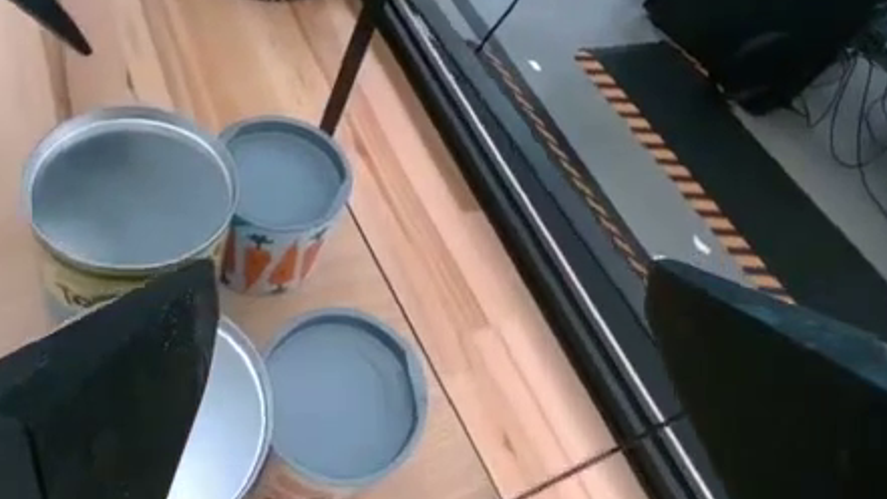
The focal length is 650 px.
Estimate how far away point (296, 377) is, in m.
0.238
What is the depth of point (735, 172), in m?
1.918
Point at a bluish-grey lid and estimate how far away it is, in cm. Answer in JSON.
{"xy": [348, 379], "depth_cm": 24.3}
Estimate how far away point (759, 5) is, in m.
1.971
